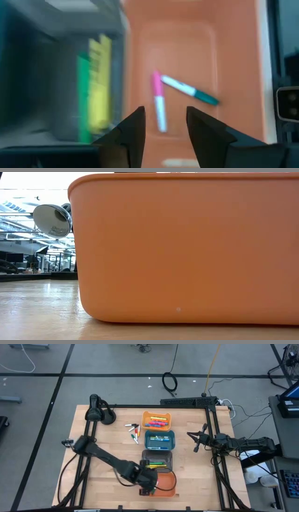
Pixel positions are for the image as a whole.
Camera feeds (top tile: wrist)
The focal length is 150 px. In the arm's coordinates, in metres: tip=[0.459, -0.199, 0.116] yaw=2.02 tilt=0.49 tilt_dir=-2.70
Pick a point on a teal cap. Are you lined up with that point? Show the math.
Teal cap: pixel (206, 97)
Spot straight below the gripper: (157, 109)
Offset right in the image ≈ 0.069 m
Offset up in the image ≈ 0.017 m
Image right, in the arm's axes = (cos(yaw), sin(yaw)) = (cos(2.02), sin(2.02)) = (-0.434, 0.901)
Image up, in the arm's axes = (-sin(yaw), cos(yaw)) = (-0.901, -0.434)
Move = offset right * image right + offset up * image up = 0.069 * (-0.434, 0.901) + 0.017 * (-0.901, -0.434) = (-0.045, 0.055) m
Goal = tip + move = (0.459, -0.199) + (-0.045, 0.055) = (0.414, -0.144) m
Distance to move = sqrt((-0.045)^2 + 0.055^2) = 0.071 m
Lined up (within 0.02 m)? 0.071 >= 0.02, so no
